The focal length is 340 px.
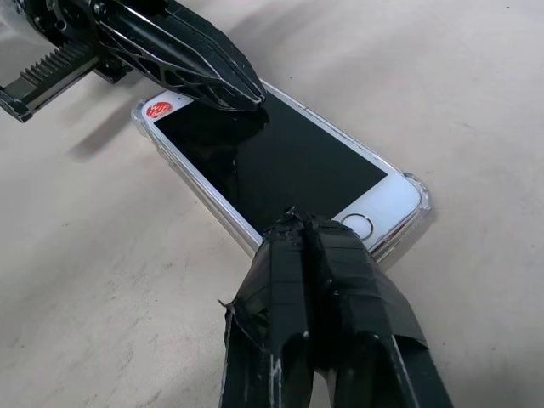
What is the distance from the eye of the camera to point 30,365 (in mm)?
110

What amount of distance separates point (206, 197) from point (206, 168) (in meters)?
0.011

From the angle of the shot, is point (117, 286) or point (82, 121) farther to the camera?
point (82, 121)

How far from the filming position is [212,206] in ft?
0.417

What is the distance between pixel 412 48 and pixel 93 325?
193 mm

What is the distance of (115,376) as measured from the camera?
0.104 metres

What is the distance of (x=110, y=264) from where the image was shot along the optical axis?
0.410 feet

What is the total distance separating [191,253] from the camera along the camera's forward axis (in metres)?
0.124

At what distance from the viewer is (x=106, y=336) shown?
11.1 centimetres

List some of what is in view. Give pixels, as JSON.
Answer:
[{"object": "white smartphone", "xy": [264, 162]}]

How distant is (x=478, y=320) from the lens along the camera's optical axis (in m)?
0.100

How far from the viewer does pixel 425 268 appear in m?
0.111

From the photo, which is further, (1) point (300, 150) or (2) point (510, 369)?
(1) point (300, 150)

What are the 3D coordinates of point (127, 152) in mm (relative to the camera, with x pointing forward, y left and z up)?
(154, 65, 23)

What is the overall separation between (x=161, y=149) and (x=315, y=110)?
0.072 m

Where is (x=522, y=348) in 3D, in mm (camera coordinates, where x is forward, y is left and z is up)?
(95, -73, -42)

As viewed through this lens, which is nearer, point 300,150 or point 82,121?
point 300,150

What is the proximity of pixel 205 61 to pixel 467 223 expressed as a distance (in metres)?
0.113
